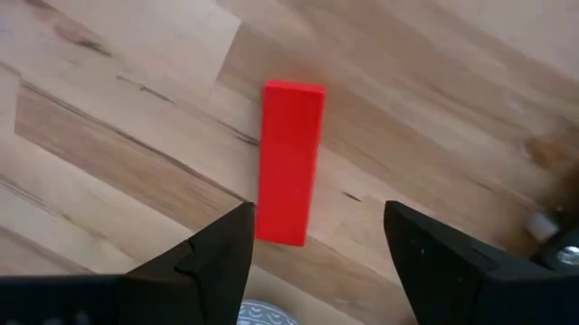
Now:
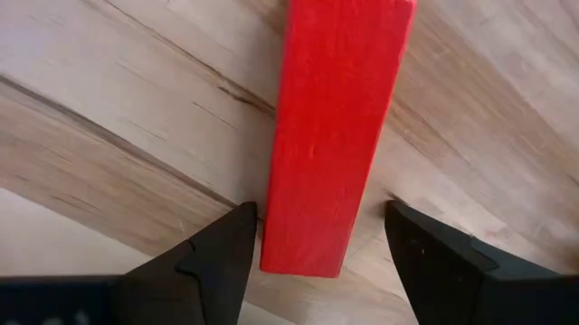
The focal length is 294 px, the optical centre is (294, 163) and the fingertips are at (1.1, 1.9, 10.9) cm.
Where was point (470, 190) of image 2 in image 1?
[398, 188]
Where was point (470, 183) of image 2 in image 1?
[397, 183]
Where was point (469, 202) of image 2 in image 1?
[398, 196]
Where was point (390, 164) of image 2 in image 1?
[341, 175]
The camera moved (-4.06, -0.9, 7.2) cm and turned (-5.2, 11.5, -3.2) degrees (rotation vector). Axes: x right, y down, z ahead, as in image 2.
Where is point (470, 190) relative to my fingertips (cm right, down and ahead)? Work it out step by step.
Match in image 1: (398, 188)
Lens distortion: small
Without the rotation = (398, 188) rotated by (5.2, -11.5, 3.2) degrees = (334, 164)
Parallax in x = 334 − 470 = -136 px
Pixels from centre = 334 − 294 = 40 px
Depth = (focal length × move right − pixels from centre × move ahead) ÷ parallax = (294 × (-4.06) − 40 × 7.2) ÷ (-136) = (-1193.64 − 288) ÷ (-136) = -1481.64 ÷ (-136) = 10.9 cm
Right of the camera = (x − centre x) × depth ÷ focal length = (470 − 294) × 10.9 ÷ 294 = 6.5 cm
Down from the camera = (y − centre y) × depth ÷ focal length = (190 − 163) × 10.9 ÷ 294 = 1.0 cm
Offset = (right, down, depth) − fingertips = (6.5, 1.0, 10.9) − (1.1, 1.9, 10.9) = (5.4, -0.9, 0.0) cm
Between the fingers? no
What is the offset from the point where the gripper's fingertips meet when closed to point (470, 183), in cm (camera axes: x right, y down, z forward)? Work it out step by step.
Match in image 1: (397, 183)
Lens distortion: small
Without the rotation = (397, 183) rotated by (5.2, -11.5, 3.2) degrees = (334, 160)
Parallax in x = 334 − 470 = -136 px
Pixels from centre = 334 − 294 = 40 px
Depth = (focal length × move right − pixels from centre × move ahead) ÷ parallax = (294 × (-4.06) − 40 × 7.2) ÷ (-136) = (-1193.64 − 288) ÷ (-136) = -1481.64 ÷ (-136) = 10.9 cm
Right of the camera = (x − centre x) × depth ÷ focal length = (470 − 294) × 10.9 ÷ 294 = 6.5 cm
Down from the camera = (y − centre y) × depth ÷ focal length = (183 − 163) × 10.9 ÷ 294 = 0.7 cm
Offset = (right, down, depth) − fingertips = (6.5, 0.7, 10.9) − (1.1, 1.9, 10.9) = (5.4, -1.2, 0.0) cm
Between the fingers? no
